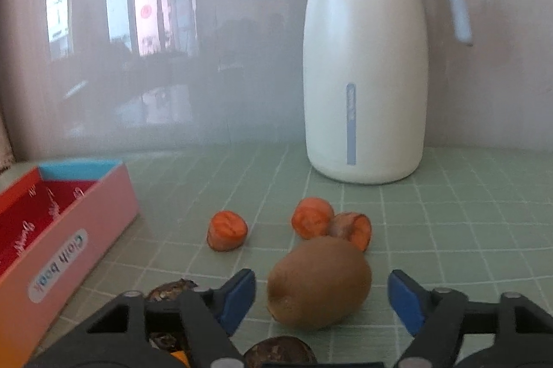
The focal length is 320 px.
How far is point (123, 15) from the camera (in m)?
0.349
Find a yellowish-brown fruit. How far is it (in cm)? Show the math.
Position in the image: (321, 281)
Edge pixels: (270, 311), (364, 256)
Size in the image = √((364 - 270)² + (311 - 256)²) = 109 px
Physical size ≈ 5.8 cm
Distance from the camera = focal length · physical size / size in the image = 320 · 5.8 / 109 = 17.0 cm
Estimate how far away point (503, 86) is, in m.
0.355
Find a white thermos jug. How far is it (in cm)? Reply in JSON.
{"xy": [364, 28], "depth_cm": 24.1}
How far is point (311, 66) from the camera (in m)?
0.281
